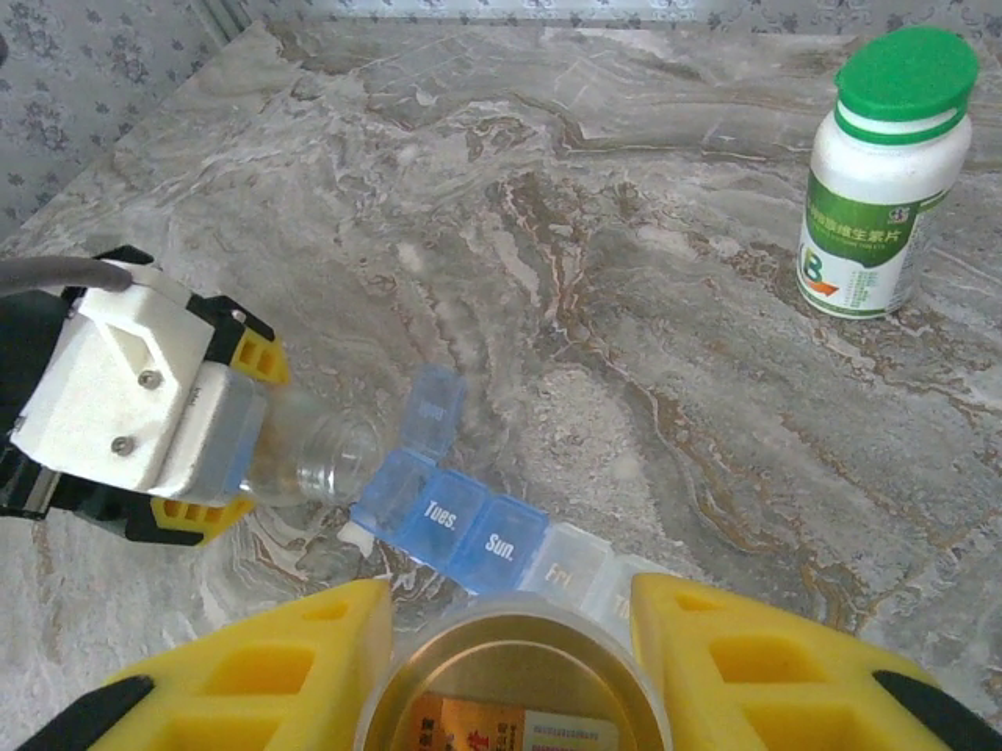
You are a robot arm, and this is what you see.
To put the green-capped bottle where the raised lid is, should it go right or left in the photo?
=> Left
Toward the green-capped bottle in the image: is the raised lid moved up or down?
=> Up
left or right: which way does the green-capped bottle go to reach the blue pill box at column 470, row 540?
=> Left
width of the blue pill box at column 470, row 540 more than 0.05 m? Yes or no?
=> No
Compared with the green-capped bottle, is the raised lid closer to the camera or farther from it?
=> Farther
In the camera image, is the blue pill box at column 470, row 540 up or down from the raised lid?
=> Down
